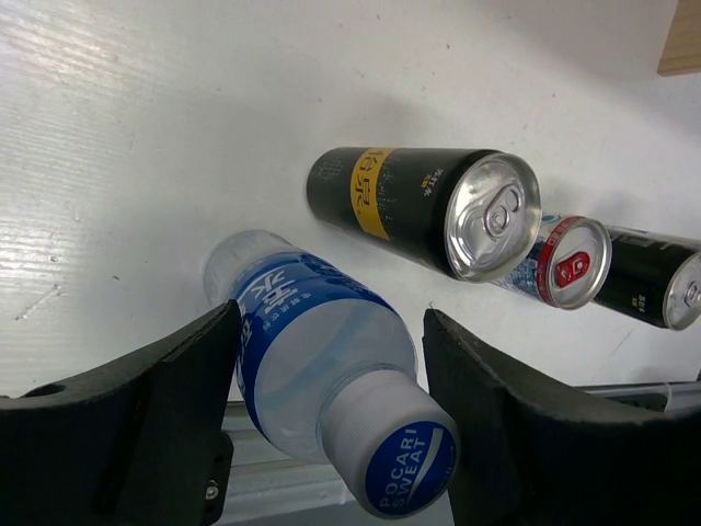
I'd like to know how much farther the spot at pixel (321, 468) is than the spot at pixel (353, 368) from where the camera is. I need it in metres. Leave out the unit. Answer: 0.231
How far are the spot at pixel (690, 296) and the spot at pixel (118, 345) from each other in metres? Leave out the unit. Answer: 0.362
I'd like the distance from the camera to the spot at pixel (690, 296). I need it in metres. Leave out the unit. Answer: 0.273
